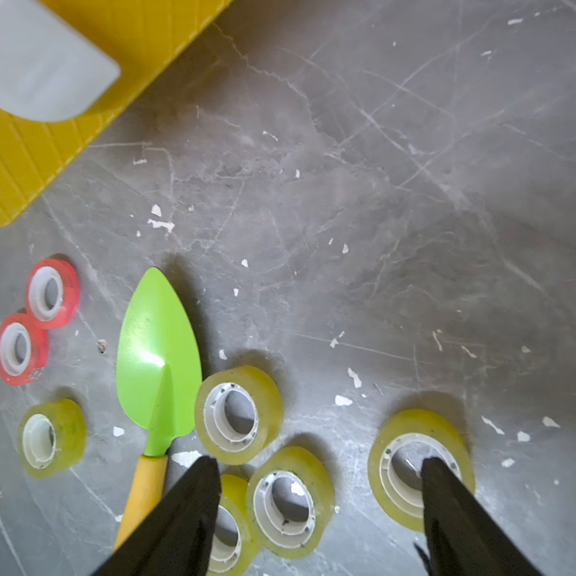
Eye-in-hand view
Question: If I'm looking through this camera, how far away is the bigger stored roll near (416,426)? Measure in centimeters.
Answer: approximately 15.3 centimeters

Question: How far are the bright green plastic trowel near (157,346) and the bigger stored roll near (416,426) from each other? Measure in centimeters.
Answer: approximately 16.8 centimeters

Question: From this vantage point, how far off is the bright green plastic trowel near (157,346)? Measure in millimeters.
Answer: approximately 218 millimeters

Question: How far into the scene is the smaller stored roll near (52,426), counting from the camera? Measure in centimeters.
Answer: approximately 23.1 centimeters

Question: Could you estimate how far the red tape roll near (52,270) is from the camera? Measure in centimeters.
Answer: approximately 25.4 centimeters

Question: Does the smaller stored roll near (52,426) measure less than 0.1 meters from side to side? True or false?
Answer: true

